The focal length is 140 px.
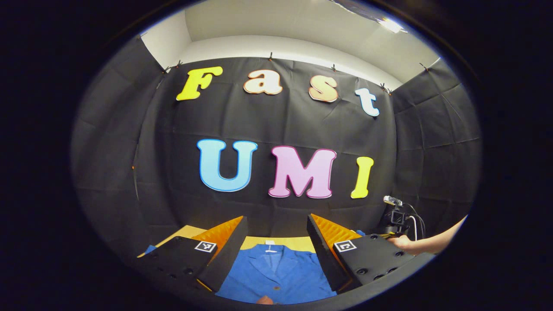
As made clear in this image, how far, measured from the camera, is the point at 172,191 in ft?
2.196

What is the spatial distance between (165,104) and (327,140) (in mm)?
1108

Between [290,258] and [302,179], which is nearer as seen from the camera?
[290,258]

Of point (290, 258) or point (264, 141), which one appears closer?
point (290, 258)

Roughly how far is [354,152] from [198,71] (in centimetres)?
124.2

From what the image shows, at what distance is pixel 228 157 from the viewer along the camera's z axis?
70.9cm

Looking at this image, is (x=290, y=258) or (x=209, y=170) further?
(x=209, y=170)

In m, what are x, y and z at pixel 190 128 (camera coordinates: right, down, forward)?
(-0.504, -0.194, 0.679)

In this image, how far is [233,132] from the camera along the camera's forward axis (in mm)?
716

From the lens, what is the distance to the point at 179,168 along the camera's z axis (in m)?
0.673

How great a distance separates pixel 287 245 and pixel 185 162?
0.780m

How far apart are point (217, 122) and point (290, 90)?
0.490 meters

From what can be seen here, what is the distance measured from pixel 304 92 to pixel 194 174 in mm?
861

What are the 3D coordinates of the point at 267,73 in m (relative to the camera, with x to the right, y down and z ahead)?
(-0.060, -0.645, 0.761)

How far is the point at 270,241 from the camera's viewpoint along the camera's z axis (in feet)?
2.149

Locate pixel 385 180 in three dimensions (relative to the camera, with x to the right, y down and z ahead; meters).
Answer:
(0.806, 0.190, 0.783)

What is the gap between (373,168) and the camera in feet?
2.551

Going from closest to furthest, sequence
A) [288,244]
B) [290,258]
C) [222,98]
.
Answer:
[290,258], [288,244], [222,98]

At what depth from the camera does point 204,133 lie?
69.0 cm

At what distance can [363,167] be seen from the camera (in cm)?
77.0

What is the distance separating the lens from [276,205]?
0.725 meters

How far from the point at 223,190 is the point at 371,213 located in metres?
1.026

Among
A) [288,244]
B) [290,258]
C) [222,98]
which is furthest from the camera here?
[222,98]
